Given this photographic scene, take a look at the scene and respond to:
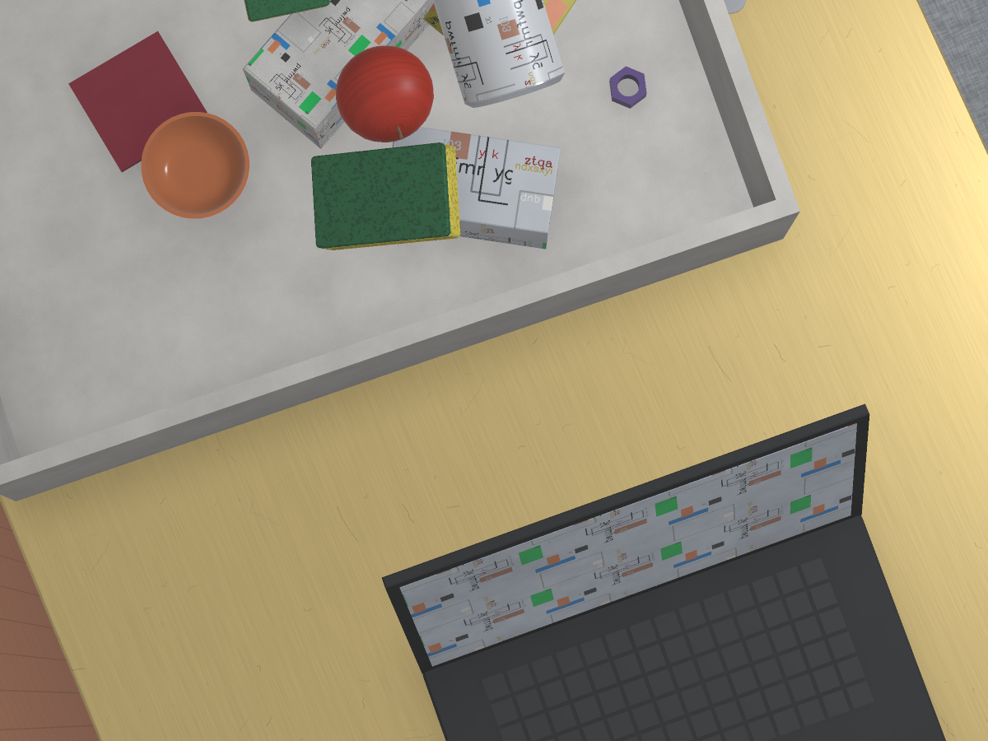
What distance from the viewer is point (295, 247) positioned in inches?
84.05

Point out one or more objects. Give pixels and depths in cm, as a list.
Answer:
- tile [135,97]: 214.3 cm
- laptop [678,611]: 209.4 cm

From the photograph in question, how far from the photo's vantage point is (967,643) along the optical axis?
2104 mm

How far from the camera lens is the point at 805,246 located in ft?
7.01

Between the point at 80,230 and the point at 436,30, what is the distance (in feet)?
1.00

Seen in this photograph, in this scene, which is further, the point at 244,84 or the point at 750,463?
the point at 244,84

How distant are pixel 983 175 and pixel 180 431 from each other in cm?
62.6

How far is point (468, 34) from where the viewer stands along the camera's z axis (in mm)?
1997

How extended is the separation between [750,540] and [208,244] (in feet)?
1.50

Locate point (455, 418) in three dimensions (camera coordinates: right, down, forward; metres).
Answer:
(-0.028, 0.036, 2.123)

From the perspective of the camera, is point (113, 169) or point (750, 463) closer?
point (750, 463)

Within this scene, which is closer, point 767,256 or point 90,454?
point 90,454

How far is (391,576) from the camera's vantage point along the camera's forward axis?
1.90 m

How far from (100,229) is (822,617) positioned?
60.5 cm

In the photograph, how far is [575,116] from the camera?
214.6 cm

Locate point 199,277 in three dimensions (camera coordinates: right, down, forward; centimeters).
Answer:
(-21.8, -6.9, 213.2)

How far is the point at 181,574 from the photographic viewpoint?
2110mm

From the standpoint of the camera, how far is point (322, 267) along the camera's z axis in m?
2.13
